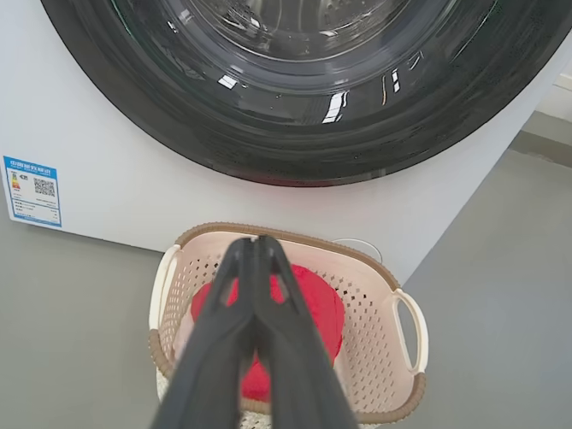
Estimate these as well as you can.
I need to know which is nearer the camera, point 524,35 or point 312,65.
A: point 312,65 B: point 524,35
B
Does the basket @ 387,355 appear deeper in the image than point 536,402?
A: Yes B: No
B
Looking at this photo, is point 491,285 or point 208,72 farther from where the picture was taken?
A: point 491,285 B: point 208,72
A
